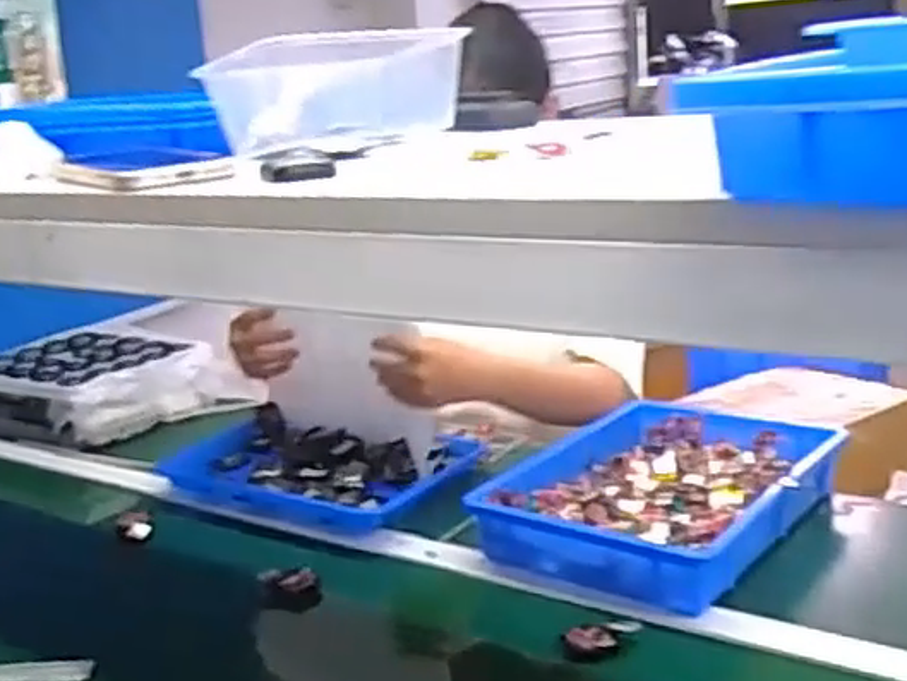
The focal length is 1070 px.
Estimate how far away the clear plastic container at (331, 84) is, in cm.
71.8
